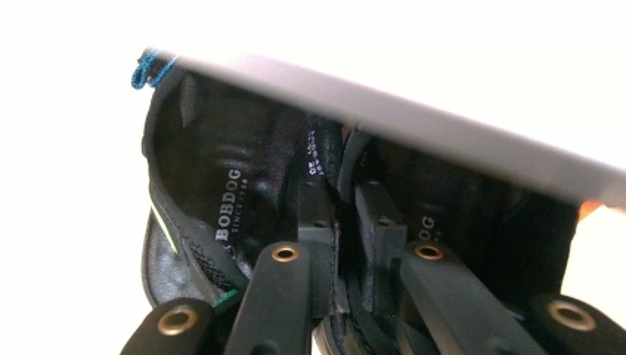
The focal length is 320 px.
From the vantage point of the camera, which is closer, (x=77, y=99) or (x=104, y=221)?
(x=104, y=221)

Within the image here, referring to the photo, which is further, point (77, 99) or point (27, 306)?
point (77, 99)

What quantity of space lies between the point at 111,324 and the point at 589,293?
291 mm

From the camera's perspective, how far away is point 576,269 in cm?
18.4

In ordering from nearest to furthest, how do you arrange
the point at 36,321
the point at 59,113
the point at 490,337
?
the point at 490,337, the point at 36,321, the point at 59,113

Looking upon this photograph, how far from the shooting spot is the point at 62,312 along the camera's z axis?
0.695 feet

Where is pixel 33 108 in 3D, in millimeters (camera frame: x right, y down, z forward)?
(-213, -52, 243)

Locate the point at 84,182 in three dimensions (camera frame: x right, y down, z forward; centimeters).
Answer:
(-16.2, 0.4, 22.8)

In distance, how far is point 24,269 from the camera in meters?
0.220

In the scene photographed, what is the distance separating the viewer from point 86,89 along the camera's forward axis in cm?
24.2

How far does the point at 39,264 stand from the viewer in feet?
0.721

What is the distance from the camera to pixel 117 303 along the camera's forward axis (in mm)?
209

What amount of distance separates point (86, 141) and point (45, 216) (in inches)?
2.36

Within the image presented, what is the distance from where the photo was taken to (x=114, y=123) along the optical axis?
0.234m

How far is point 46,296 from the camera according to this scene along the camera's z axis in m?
0.215

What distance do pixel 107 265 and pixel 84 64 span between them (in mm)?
155

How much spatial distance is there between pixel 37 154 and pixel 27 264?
0.257ft

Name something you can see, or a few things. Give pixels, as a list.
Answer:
- lid (412, 123)
